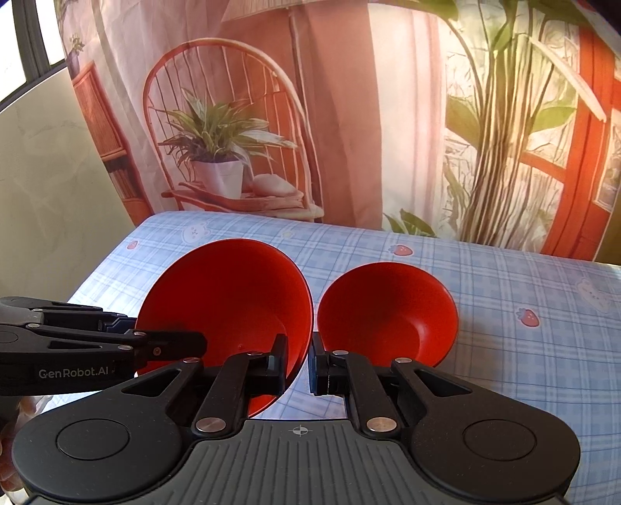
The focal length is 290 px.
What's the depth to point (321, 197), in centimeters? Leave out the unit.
52.7

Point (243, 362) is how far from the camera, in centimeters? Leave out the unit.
9.3

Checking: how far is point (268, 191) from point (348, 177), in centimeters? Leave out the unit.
16.8

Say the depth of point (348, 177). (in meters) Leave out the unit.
0.470

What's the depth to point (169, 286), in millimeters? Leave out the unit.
168

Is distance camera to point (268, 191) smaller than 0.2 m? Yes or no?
No

